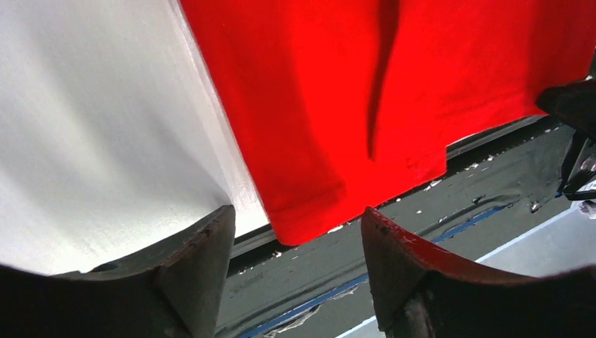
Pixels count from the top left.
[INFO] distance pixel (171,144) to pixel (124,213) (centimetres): 3.8
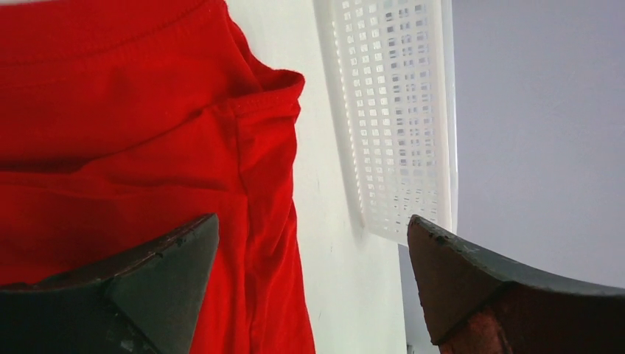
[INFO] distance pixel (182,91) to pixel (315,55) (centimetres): 15.8
